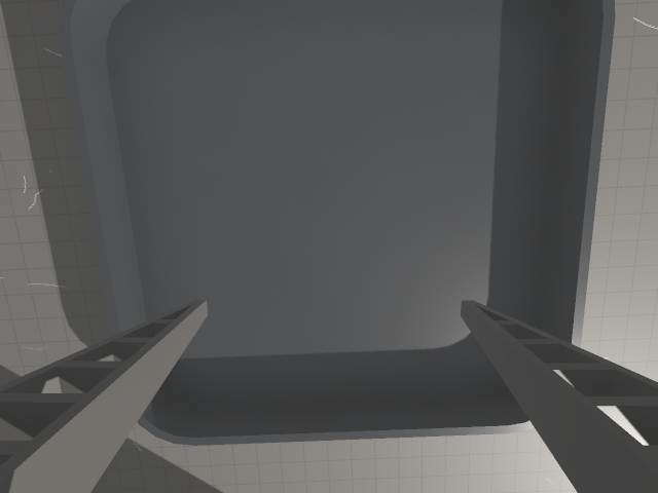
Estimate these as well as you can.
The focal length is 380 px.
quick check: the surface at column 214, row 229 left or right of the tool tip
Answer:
Left.
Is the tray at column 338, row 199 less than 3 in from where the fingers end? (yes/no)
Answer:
No.
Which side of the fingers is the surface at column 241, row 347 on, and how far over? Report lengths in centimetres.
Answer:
6.9 cm left.
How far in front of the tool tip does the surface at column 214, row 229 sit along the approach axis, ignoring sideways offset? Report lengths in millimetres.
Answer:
About 114 mm.
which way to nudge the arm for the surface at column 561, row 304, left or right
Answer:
Right.
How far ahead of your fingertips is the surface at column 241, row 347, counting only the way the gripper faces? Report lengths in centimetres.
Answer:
About 11.2 cm.
